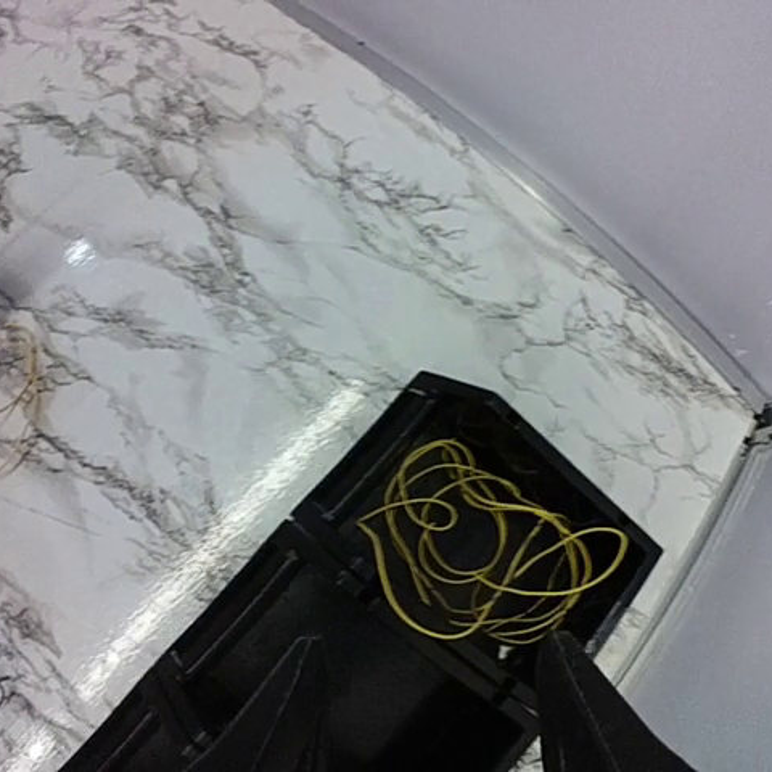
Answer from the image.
> With a reach of 63 cm from the fingertips, would the gripper be unable to touch the black three-compartment bin located at 417,700 without moving the arm? (yes/no)
No
> If the robot picked up the black tray located at 438,409, which way would it have to carry it in the image to reach the black three-compartment bin located at 417,700, down or up?
Down
